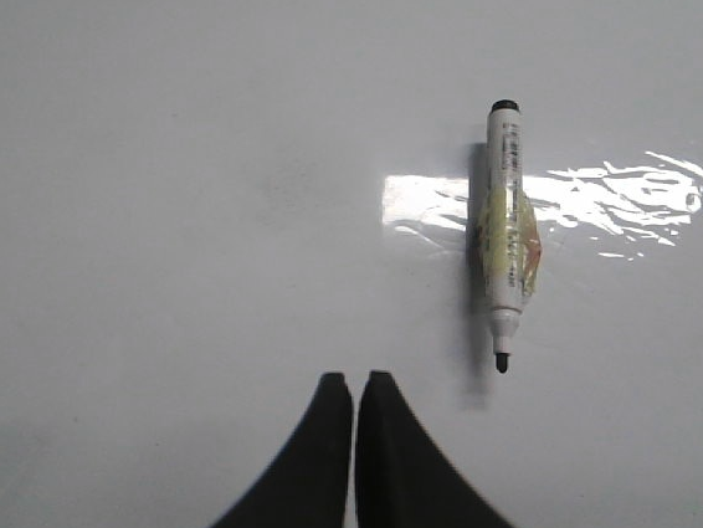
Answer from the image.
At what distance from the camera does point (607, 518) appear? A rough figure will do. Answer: 25 centimeters from the camera.
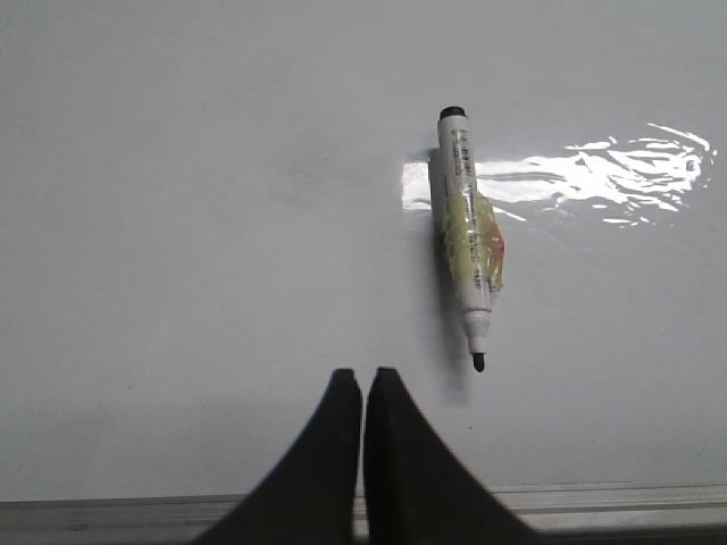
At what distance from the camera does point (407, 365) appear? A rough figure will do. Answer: 26 centimeters from the camera.
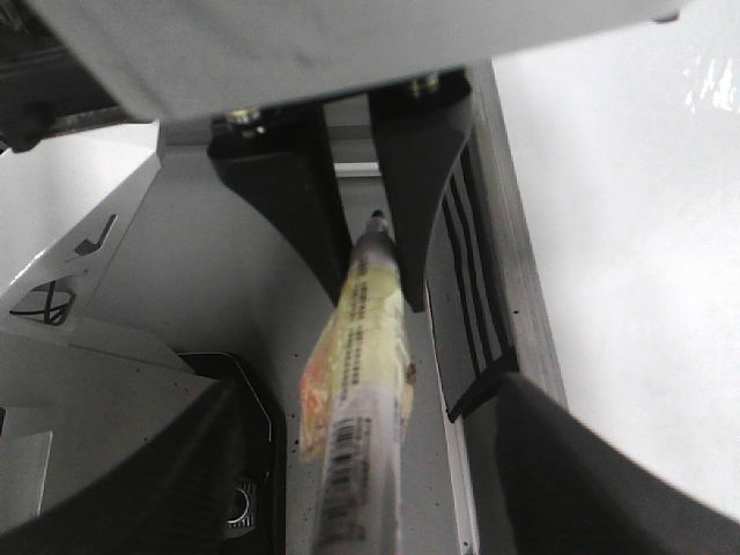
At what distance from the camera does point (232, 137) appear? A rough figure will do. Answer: 12 centimeters from the camera.
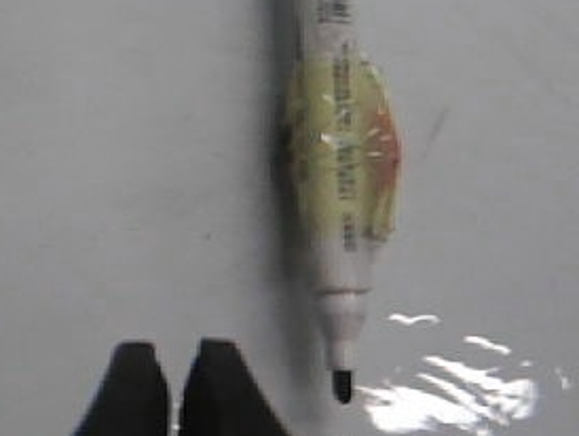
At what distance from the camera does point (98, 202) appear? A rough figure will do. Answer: 26 centimeters from the camera.
